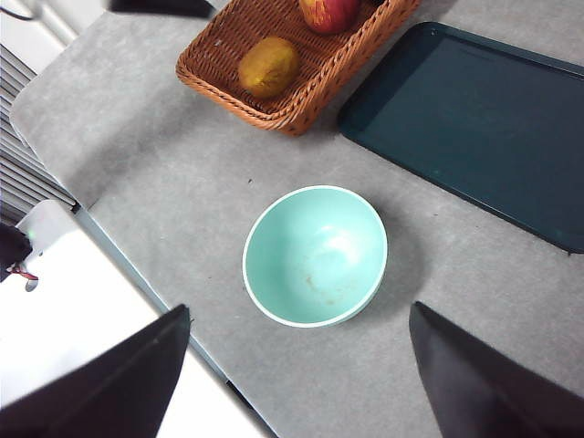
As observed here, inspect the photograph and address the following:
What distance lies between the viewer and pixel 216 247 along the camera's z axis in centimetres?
42.6

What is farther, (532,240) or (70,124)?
(70,124)

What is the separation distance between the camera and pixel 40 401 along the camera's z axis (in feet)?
0.24

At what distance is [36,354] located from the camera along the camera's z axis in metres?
0.44

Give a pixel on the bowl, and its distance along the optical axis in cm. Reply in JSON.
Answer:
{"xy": [315, 256], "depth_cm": 38.3}

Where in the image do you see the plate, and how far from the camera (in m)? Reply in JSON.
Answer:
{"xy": [474, 119], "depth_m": 0.387}

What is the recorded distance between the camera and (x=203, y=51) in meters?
0.49

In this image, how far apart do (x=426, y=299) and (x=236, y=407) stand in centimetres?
18.1

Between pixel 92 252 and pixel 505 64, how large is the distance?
1.581 feet

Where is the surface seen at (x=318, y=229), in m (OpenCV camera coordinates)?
(0.018, 0.011, 0.387)

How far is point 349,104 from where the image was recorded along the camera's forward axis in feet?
1.46

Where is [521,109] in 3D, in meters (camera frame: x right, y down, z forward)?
(0.202, -0.099, 0.376)

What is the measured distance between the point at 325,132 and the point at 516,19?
225mm

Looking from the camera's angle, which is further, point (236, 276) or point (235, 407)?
point (236, 276)

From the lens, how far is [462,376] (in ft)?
0.29

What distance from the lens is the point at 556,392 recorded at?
0.244ft

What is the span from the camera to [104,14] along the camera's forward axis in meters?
0.71

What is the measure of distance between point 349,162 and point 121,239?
273 millimetres

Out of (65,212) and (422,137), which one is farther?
(65,212)

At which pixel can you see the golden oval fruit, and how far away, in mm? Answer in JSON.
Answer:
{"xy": [269, 67], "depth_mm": 444}
